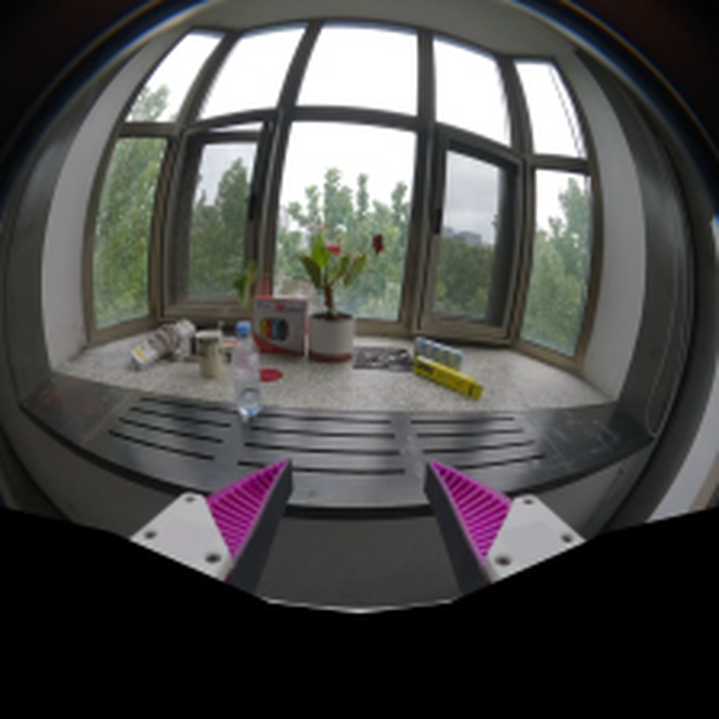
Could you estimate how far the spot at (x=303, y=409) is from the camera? 67.8 cm
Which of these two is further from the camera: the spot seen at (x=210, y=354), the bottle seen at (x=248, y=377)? The spot seen at (x=210, y=354)
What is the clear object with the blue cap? A plastic bottle
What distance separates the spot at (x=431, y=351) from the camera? 102.3 cm
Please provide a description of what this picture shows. The picture shows a gripper with two magenta-ribbed fingers facing a windowsill that holds a potted plant, a bottle, boxes and other small items, with trees visible outside.
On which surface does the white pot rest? The white pot rests on the speckled windowsill.
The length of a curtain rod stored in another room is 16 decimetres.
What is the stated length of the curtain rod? 16 decimetres
